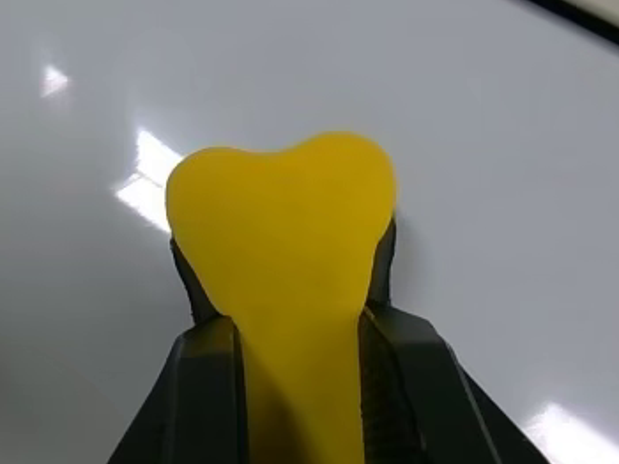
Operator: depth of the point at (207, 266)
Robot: 10.4 cm
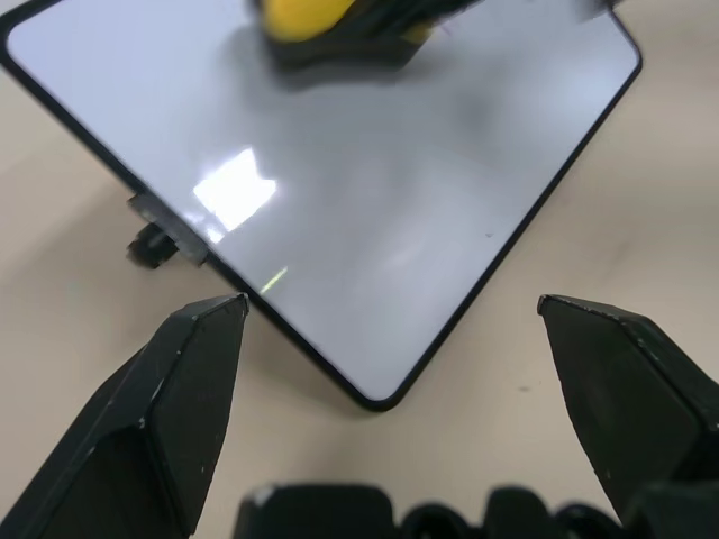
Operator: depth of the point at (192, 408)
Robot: 7.2 cm
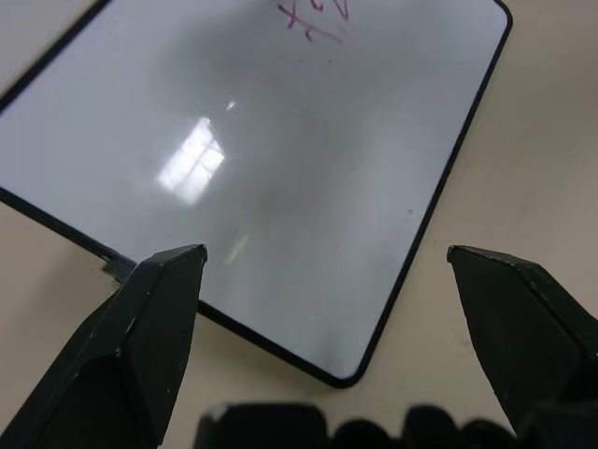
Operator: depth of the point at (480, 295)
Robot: 8.9 cm
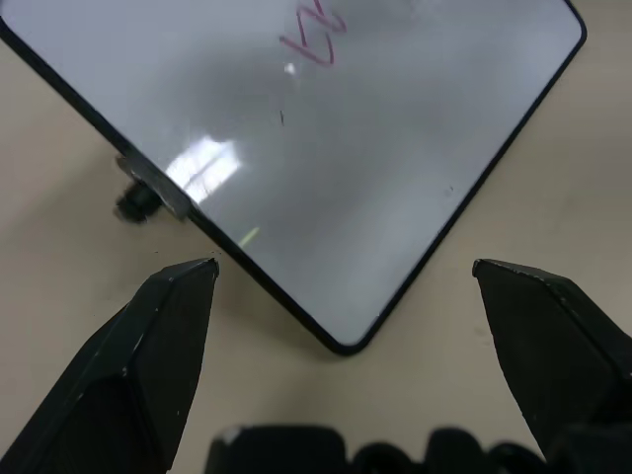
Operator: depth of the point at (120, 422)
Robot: 6.2 cm
